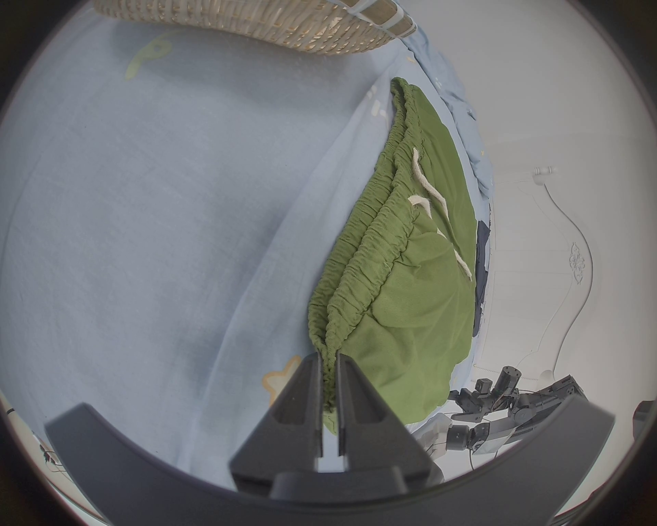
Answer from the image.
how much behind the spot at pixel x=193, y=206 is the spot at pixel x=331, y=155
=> About 4.5 cm.
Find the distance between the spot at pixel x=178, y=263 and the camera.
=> About 6.3 cm.
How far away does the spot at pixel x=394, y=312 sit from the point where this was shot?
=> About 11.2 cm.
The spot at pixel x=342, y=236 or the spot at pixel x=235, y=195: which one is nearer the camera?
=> The spot at pixel x=235, y=195.
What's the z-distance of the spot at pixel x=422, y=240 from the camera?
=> About 12.8 cm.
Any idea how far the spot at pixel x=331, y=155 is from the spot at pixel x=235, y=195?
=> About 7.2 cm.
